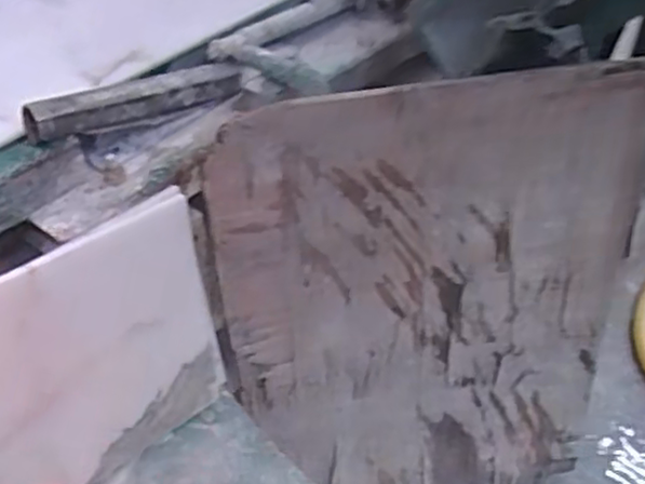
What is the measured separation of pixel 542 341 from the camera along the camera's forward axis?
3.640ft

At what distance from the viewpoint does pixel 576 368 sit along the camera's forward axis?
1156 millimetres

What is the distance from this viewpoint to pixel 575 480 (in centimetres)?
130.2

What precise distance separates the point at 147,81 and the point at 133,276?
22.3cm

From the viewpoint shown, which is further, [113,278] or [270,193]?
[270,193]

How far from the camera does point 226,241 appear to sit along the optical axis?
93.8 cm

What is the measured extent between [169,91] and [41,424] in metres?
0.398

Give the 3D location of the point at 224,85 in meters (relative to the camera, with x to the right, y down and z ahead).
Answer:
(-0.120, -0.190, 0.920)

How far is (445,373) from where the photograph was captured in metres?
1.116

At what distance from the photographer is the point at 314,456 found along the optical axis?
1.190 meters

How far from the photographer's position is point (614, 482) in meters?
1.310

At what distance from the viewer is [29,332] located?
755 millimetres

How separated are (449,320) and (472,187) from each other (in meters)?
0.218

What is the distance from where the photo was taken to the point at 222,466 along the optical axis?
94.5 centimetres

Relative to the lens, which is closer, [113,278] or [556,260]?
[113,278]

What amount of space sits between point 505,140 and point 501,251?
6.75 inches

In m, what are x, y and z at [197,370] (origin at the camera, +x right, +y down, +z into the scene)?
(-0.160, 0.164, 0.951)

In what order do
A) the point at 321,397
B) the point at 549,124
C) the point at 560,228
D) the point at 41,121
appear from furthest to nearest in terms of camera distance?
the point at 321,397, the point at 560,228, the point at 549,124, the point at 41,121

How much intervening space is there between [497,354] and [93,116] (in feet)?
2.178

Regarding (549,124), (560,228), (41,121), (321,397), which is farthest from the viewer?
(321,397)

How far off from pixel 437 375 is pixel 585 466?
406mm

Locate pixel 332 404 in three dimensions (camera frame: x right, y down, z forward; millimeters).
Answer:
(15, 247, 1133)

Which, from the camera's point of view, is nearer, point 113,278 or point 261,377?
point 113,278
